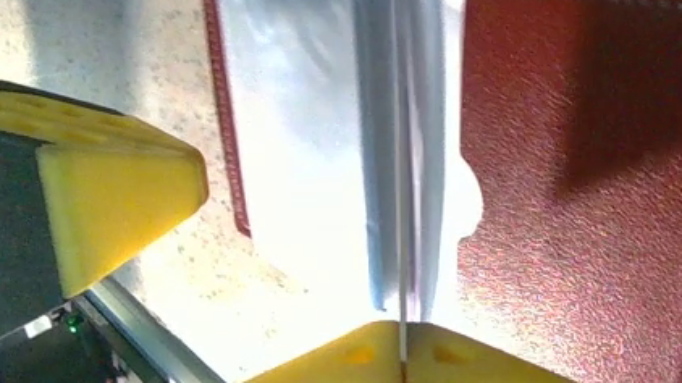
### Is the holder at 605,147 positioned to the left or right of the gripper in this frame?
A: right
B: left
A

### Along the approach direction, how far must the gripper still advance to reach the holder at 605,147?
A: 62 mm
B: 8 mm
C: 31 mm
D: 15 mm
C

